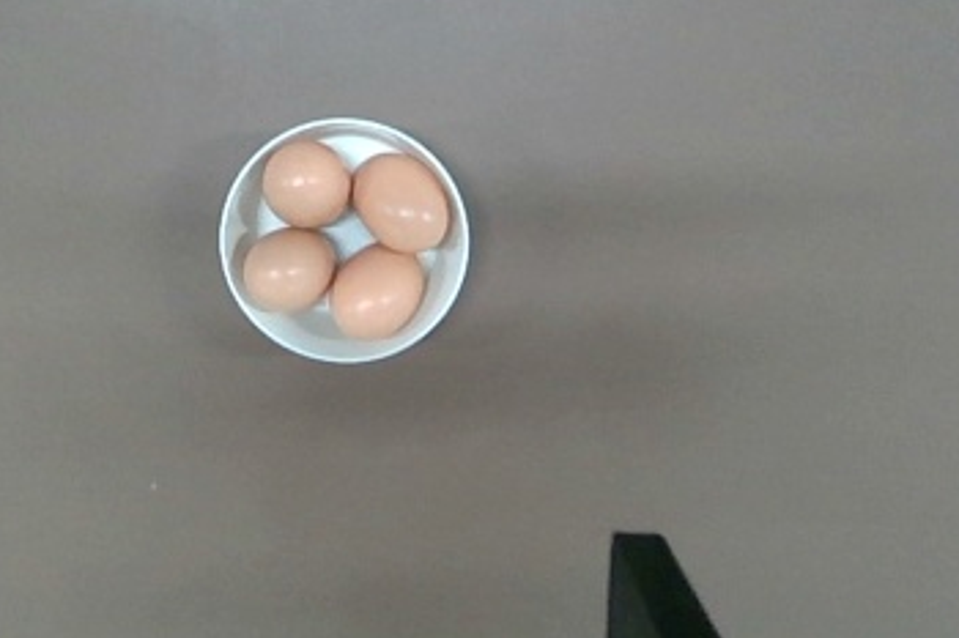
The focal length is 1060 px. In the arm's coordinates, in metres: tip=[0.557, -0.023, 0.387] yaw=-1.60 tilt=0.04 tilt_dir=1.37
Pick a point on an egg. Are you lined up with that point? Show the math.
Egg: pixel (398, 195)
Where the gripper would land: (375, 211)
Offset right in the picture ≈ 0.011 m
Offset up in the picture ≈ 0.007 m
Picture right, in the arm's axes = (cos(yaw), sin(yaw)) = (cos(-1.60), sin(-1.60)) = (-0.029, -1.000)
Picture up, in the arm's axes = (-sin(yaw), cos(yaw)) = (1.000, -0.029)
Move = offset right × picture right + offset up × picture up = 0.011 × (-0.029, -1.000) + 0.007 × (1.000, -0.029) = (0.007, -0.011) m
Goal = tip + move = (0.557, -0.023) + (0.007, -0.011) = (0.564, -0.034) m
Length of the move = √(0.007² + (-0.011)²) = 0.013 m
Lined up (within 0.02 m)? 0.013 < 0.02, so yes
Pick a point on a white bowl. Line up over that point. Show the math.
White bowl: pixel (305, 332)
Where the gripper would land: (375, 211)
Offset right in the picture ≈ -0.035 m
Offset up in the picture ≈ -0.060 m
Picture right, in the arm's axes = (cos(yaw), sin(yaw)) = (cos(-1.60), sin(-1.60)) = (-0.029, -1.000)
Picture up, in the arm's axes = (-sin(yaw), cos(yaw)) = (1.000, -0.029)
Move = offset right × picture right + offset up × picture up = -0.035 × (-0.029, -1.000) + (-0.060) × (1.000, -0.029) = (-0.059, 0.037) m
Goal = tip + move = (0.557, -0.023) + (-0.059, 0.037) = (0.498, 0.014) m
Length of the move = √((-0.059)² + 0.037²) = 0.070 m
Lined up before moving (within 0.02 m)? 0.070 ≥ 0.02, so no
